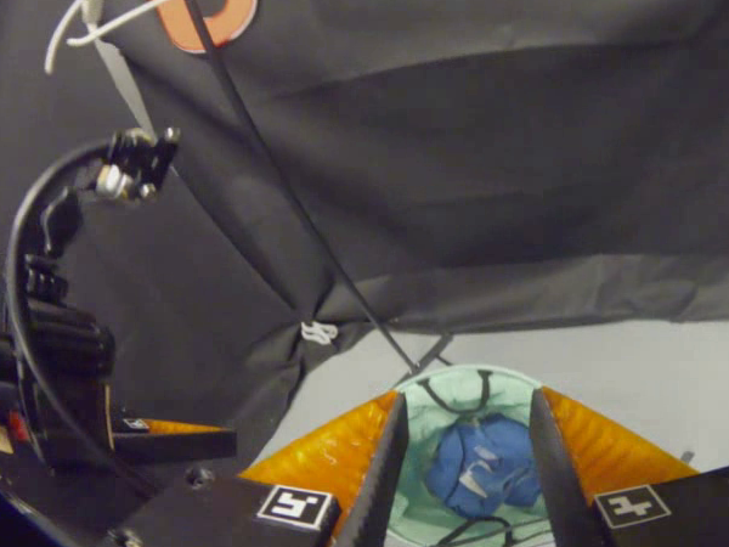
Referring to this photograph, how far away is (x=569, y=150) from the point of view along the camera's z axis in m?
0.605

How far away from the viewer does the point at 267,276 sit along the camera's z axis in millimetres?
1076

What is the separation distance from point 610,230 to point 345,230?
2.004 ft

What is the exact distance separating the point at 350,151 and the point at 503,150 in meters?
0.299

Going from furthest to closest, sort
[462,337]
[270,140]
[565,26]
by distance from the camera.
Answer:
[462,337]
[270,140]
[565,26]

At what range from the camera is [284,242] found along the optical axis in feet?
3.234

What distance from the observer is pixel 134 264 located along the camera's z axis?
904mm

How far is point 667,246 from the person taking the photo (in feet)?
2.318

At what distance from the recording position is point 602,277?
86.7cm

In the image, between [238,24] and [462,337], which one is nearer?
[238,24]

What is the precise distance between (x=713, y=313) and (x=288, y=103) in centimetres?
125.7

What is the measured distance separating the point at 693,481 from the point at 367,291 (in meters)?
1.044

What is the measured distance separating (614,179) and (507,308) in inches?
20.40

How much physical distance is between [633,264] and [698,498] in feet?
3.196

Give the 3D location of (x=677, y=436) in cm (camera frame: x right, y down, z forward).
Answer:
(72.3, 49.4, 65.5)

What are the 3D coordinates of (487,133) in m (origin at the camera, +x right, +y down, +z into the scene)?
(0.211, -0.286, 0.630)

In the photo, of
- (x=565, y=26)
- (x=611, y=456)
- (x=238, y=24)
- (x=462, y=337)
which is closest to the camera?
(x=611, y=456)

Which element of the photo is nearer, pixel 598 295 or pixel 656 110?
pixel 656 110

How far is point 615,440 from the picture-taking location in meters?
0.090

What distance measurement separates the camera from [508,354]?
104.5 centimetres

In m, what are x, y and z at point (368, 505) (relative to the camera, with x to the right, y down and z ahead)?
(-0.003, 0.065, 0.083)

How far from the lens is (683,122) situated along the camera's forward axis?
466mm

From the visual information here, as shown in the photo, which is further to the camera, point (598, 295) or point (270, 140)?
point (598, 295)
